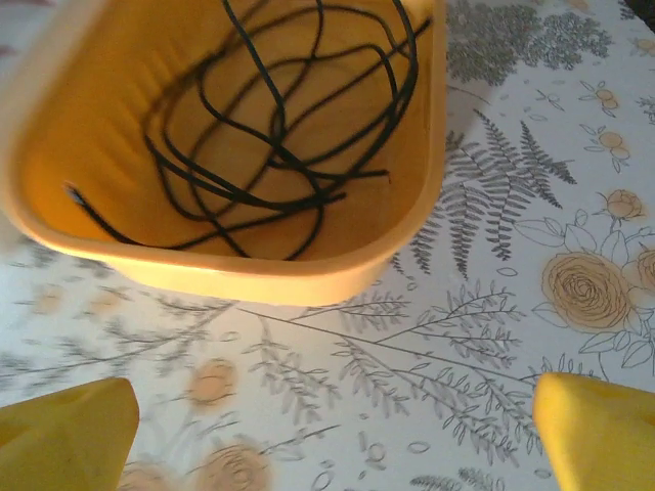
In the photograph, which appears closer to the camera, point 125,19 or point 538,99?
point 125,19

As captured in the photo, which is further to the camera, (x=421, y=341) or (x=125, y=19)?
(x=125, y=19)

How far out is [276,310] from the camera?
18.5 cm

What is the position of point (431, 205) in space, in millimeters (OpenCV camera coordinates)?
(33, -13, 131)

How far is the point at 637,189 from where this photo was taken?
0.21 metres

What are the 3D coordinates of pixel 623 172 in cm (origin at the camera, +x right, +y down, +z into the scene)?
(16.0, -4.0, 21.5)

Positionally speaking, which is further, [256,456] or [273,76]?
[273,76]

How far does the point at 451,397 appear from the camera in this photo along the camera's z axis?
0.17 meters

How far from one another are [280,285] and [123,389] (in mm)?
64

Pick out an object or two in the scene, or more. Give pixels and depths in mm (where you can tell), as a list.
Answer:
- orange tub [256, 271]: 122 mm
- black cable [291, 161]

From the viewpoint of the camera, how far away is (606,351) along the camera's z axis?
0.17 m

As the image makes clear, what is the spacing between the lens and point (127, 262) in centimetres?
12.9

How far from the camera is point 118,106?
20.3 centimetres

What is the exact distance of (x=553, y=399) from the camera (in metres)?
0.09

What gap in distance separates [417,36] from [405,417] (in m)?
0.17

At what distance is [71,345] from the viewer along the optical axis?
0.588 feet

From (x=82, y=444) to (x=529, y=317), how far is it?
0.17 metres

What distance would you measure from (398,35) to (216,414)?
0.796 ft
